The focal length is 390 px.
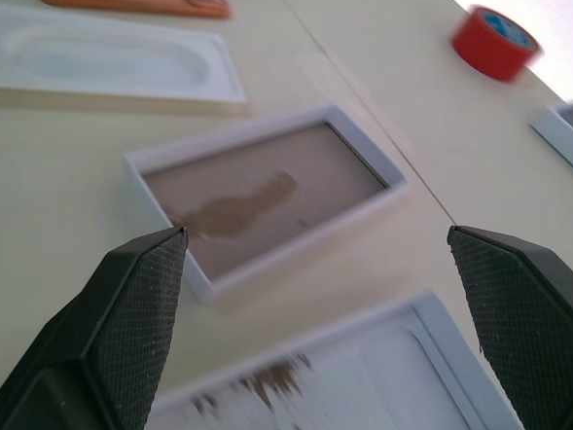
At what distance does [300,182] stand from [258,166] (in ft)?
0.104

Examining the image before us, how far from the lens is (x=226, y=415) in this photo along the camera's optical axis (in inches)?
6.75

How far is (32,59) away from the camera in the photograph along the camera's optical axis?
10.16 inches

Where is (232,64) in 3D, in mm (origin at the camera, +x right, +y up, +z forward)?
(-48, 134, 341)

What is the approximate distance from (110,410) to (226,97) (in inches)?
10.85

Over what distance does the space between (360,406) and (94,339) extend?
0.554 feet

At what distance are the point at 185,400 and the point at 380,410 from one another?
97mm

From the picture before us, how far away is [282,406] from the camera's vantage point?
0.181m

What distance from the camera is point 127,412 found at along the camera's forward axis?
0.212ft

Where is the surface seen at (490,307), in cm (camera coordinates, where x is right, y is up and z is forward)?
(4.4, -2.0, 8.2)

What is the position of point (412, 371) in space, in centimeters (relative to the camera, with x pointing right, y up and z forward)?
(7.1, -8.7, 21.3)

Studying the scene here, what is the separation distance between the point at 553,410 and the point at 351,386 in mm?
144

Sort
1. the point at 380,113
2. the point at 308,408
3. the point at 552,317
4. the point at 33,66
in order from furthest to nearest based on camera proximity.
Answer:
the point at 380,113 > the point at 33,66 > the point at 308,408 > the point at 552,317

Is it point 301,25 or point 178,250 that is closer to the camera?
point 178,250

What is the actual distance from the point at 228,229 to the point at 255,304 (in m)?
0.047

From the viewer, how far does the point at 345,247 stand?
0.826 feet

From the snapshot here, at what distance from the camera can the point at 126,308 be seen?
66 millimetres

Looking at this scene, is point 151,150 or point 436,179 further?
point 436,179

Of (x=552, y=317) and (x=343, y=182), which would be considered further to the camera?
(x=343, y=182)

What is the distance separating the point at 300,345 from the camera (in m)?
0.201

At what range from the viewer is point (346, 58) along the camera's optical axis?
428mm

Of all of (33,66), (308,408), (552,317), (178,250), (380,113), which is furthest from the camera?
(380,113)

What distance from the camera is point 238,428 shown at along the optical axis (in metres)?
0.170
